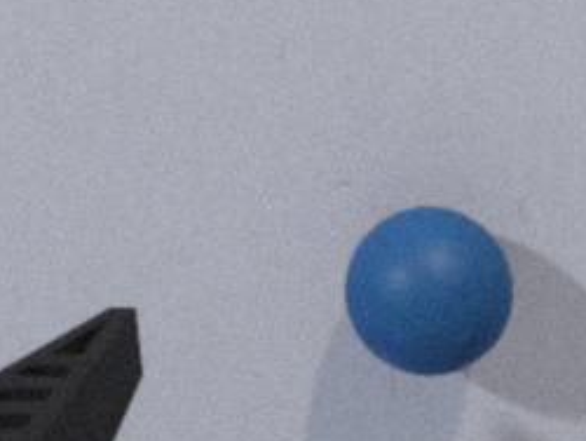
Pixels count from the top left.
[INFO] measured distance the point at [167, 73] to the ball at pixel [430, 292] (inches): 3
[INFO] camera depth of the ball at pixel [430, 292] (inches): 7
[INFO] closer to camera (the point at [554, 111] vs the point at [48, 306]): point at [554, 111]
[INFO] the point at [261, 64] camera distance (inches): 8
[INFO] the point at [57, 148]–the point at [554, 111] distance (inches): 5
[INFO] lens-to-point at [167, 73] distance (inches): 8
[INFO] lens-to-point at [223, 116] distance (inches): 8
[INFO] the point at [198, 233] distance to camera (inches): 8
